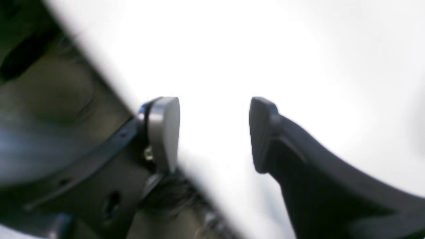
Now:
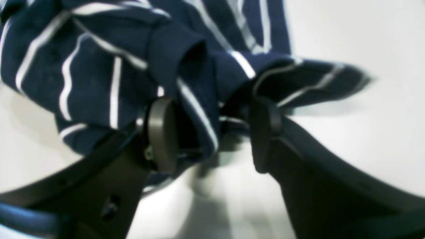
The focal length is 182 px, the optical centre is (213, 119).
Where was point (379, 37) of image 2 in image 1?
out of view
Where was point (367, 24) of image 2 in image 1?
out of view
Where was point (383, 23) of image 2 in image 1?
out of view
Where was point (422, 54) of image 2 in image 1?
out of view
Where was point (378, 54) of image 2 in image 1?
out of view
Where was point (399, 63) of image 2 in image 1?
out of view
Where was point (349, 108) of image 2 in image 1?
out of view
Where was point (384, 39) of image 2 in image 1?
out of view
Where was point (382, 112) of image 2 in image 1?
out of view
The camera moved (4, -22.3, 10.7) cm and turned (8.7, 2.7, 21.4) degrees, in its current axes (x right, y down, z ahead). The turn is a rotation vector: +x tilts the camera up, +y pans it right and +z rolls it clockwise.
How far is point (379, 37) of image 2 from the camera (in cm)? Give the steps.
Same point in image 1: out of view, so can't triangulate
Estimated depth ≈ 17.6 cm
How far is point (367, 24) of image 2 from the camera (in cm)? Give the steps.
Same point in image 1: out of view, so can't triangulate
Estimated depth ≈ 18.1 cm
